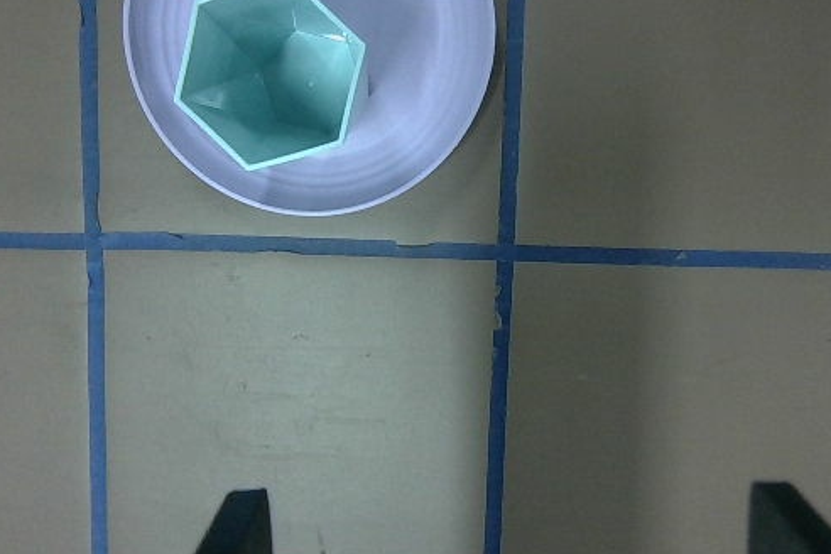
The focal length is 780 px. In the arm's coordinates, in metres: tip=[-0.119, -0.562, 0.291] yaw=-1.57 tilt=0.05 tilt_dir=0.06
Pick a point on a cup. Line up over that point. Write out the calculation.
Cup: at (267, 75)
Going straight down, the gripper lands at: (470, 287)
Error right in the image ≈ -0.112 m
Error up in the image ≈ 0.124 m
Image right, in the arm's axes = (cos(yaw), sin(yaw)) = (cos(-1.57), sin(-1.57)) = (0.001, -1.000)
Image up, in the arm's axes = (-sin(yaw), cos(yaw)) = (1.000, 0.001)
Move = error right · image right + error up · image up = -0.112 · (0.001, -1.000) + 0.124 · (1.000, 0.001) = (0.124, 0.112) m
Goal = tip + move = (-0.119, -0.562) + (0.124, 0.112) = (0.005, -0.450) m
Length of the move = √(0.124² + 0.112²) = 0.167 m
Already lined up (within 0.02 m)? 0.167 ≥ 0.02, so no
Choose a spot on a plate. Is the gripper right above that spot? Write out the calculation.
Plate: at (424, 17)
Going straight down, the gripper lands at: (470, 287)
Error right in the image ≈ -0.024 m
Error up in the image ≈ 0.154 m
Image right, in the arm's axes = (cos(yaw), sin(yaw)) = (cos(-1.57), sin(-1.57)) = (0.001, -1.000)
Image up, in the arm's axes = (-sin(yaw), cos(yaw)) = (1.000, 0.001)
Move = error right · image right + error up · image up = -0.024 · (0.001, -1.000) + 0.154 · (1.000, 0.001) = (0.154, 0.024) m
Goal = tip + move = (-0.119, -0.562) + (0.154, 0.024) = (0.035, -0.538) m
Length of the move = √(0.154² + 0.024²) = 0.156 m
Lined up (within 0.02 m)? 0.156 ≥ 0.02, so no
